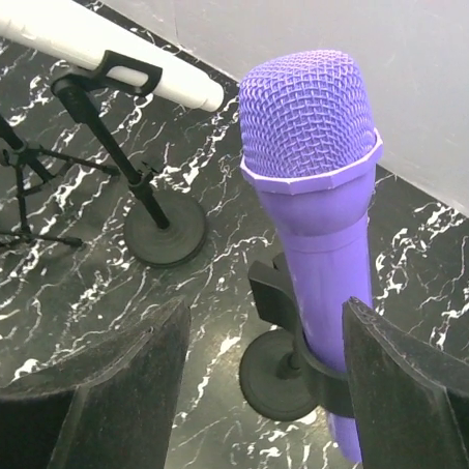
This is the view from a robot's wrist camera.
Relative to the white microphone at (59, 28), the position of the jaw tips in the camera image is lower.
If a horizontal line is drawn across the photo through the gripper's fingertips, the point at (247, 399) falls below it.
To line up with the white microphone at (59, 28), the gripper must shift left.
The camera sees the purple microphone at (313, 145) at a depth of 12 cm.
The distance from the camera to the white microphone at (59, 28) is 23 cm.
